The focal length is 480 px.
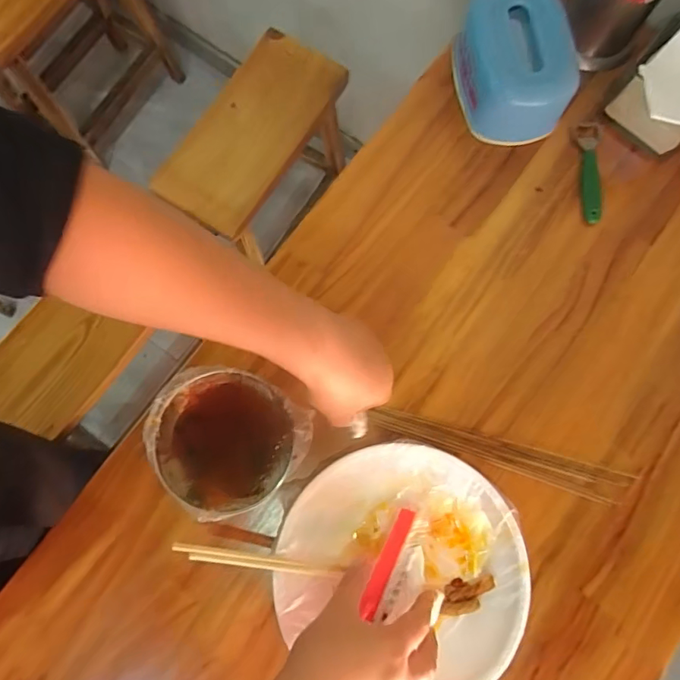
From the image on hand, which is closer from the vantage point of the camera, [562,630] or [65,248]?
[65,248]

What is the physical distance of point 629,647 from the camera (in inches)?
19.75

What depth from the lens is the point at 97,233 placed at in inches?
11.69

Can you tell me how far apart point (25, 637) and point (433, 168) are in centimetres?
69.3

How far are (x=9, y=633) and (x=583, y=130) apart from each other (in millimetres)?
880

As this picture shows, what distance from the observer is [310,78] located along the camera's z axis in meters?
0.96

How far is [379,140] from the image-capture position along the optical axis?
1.992ft

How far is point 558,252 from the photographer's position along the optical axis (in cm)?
58.9

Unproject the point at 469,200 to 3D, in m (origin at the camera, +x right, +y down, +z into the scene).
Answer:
(0.161, -0.173, 0.601)

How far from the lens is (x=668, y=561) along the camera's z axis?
51.5 centimetres

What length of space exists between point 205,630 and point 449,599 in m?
0.25

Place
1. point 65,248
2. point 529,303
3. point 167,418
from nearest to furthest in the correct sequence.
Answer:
point 65,248 < point 167,418 < point 529,303

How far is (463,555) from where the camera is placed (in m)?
0.51

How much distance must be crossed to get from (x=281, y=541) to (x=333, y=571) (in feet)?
0.20

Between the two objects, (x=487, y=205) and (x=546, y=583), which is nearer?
(x=546, y=583)

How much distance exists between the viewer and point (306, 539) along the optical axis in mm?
491

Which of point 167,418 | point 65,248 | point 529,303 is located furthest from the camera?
point 529,303

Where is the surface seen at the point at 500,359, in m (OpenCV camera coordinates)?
(0.186, 0.022, 0.559)

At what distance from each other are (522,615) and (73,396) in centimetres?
75.9

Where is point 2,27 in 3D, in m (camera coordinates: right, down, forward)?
(-0.715, -0.662, 1.022)

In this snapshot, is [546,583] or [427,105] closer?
[546,583]

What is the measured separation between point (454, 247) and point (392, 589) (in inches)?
15.00

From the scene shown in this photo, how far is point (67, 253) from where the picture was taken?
0.992 feet
